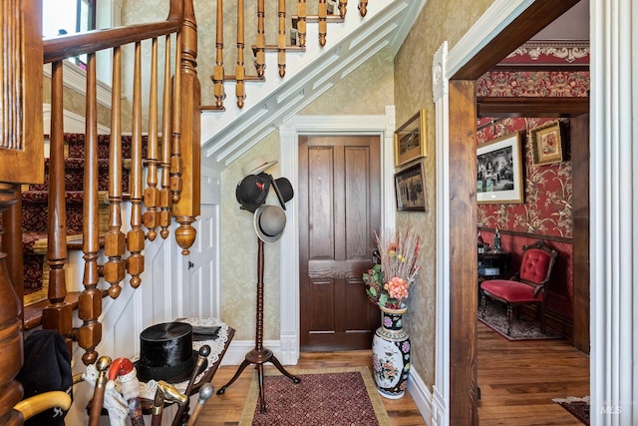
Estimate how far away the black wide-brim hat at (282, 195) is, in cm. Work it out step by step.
Endpoints: (271, 176), (286, 209)
True size ≈ 30.7 cm
Apparent size = sqrt((286 - 271)^2 + (209 - 176)^2) = 36 px
Focal length ≈ 300 px
Depth = focal length * true size / apparent size = 300 * 30.7 / 36 = 255.8 cm
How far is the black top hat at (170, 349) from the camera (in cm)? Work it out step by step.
Endpoints: (139, 353), (197, 353)
True size ≈ 21.0 cm
Apparent size = 197 - 139 = 58 px
Depth = focal length * true size / apparent size = 300 * 21.0 / 58 = 108.6 cm
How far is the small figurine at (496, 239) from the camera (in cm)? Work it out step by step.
Endpoints: (497, 227), (497, 251)
True size ≈ 34.5 cm
Apparent size = 251 - 227 = 24 px
Depth = focal length * true size / apparent size = 300 * 34.5 / 24 = 431.2 cm
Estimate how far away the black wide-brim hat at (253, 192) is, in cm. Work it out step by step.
Endpoints: (253, 173), (253, 212)
True size ≈ 29.6 cm
Apparent size = 212 - 173 = 39 px
Depth = focal length * true size / apparent size = 300 * 29.6 / 39 = 227.7 cm
